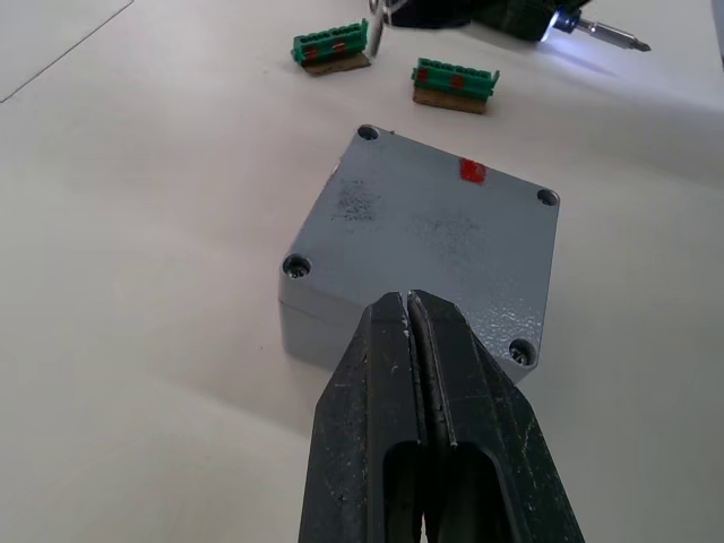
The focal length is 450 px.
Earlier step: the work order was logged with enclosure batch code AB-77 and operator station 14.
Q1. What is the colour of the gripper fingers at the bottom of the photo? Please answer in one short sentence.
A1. The gripper fingers are black.

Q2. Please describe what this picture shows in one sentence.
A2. A dark two-fingered gripper is positioned over a grey box with a recessed screw hole at each corner on a pale surface, with two green components and a screwdriver-like tool in the background.

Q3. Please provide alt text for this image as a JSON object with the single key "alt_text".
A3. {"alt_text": "Robot gripper above an enclosure box on a pale work surface, with small parts and a tool behind it"}

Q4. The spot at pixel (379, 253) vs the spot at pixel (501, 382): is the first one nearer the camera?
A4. nope

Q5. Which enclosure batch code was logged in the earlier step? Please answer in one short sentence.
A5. The enclosure batch code logged was AB-77.

